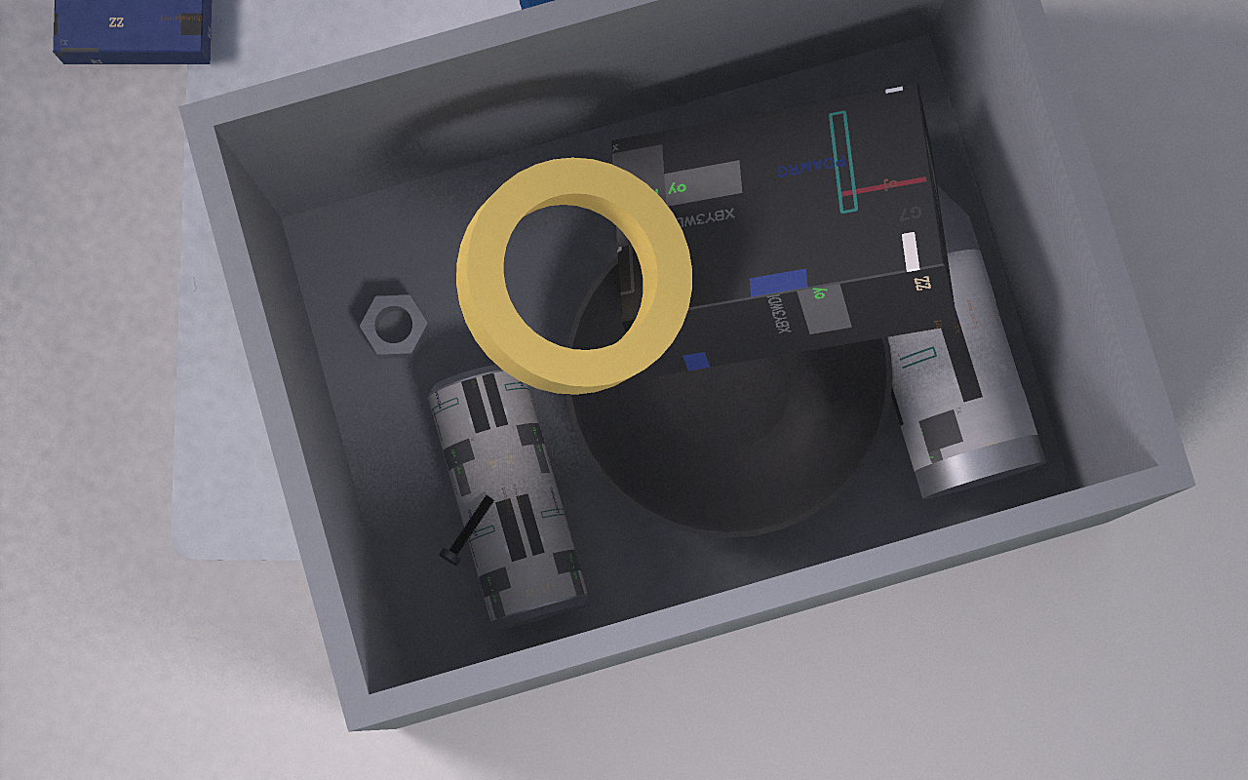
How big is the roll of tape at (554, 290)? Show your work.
Actual size ≈ 11.4 cm
Edges: (481, 346), (667, 206)
Size in the image = sqrt((667 - 481)^2 + (346 - 206)^2) = 233 px
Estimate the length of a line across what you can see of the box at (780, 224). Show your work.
Actual size ≈ 12.7 cm
Edges: (761, 112), (802, 351)
Size in the image = sqrt((802 - 761)^2 + (351 - 112)^2) = 242 px
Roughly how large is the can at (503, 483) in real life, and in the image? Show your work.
Actual size ≈ 13.5 cm
Edges: (471, 371), (542, 618)
Size in the image = sqrt((542 - 471)^2 + (618 - 371)^2) = 257 px
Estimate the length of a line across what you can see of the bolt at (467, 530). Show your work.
Actual size ≈ 4.0 cm
Edges: (447, 561), (489, 497)
Size in the image = sqrt((489 - 447)^2 + (561 - 497)^2) = 77 px
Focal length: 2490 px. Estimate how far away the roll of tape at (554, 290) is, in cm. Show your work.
Depth = focal length * actual size / size in the image = 2490 * 11.4 / 233 = 121.8 cm
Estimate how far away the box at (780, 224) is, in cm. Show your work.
Depth = focal length * actual size / size in the image = 2490 * 12.7 / 242 = 130.7 cm
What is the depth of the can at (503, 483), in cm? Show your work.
Depth = focal length * actual size / size in the image = 2490 * 13.5 / 257 = 130.8 cm
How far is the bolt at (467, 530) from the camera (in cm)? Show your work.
Depth = focal length * actual size / size in the image = 2490 * 4.0 / 77 = 129.4 cm
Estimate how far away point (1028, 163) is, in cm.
122.6
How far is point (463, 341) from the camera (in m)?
1.363
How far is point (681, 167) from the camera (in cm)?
126.6
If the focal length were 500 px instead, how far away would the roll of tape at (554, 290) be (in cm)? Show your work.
Depth = focal length * actual size / size in the image = 500 * 11.4 / 233 = 24.5 cm
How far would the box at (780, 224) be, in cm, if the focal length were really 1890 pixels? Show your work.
Depth = focal length * actual size / size in the image = 1890 * 12.7 / 242 = 99.2 cm
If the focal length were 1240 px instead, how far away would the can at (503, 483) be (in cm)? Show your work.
Depth = focal length * actual size / size in the image = 1240 * 13.5 / 257 = 65.1 cm
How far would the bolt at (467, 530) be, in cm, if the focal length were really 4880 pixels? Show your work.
Depth = focal length * actual size / size in the image = 4880 * 4.0 / 77 = 253.5 cm
